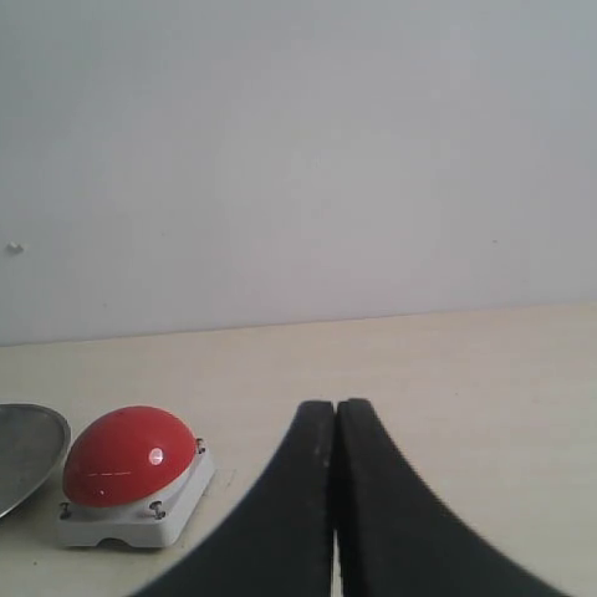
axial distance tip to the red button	24.6 centimeters
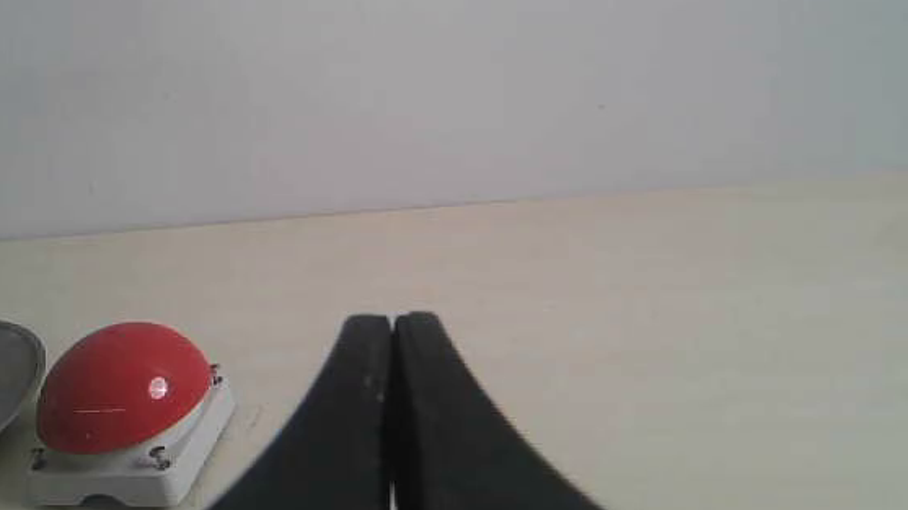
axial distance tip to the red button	24.6 centimeters
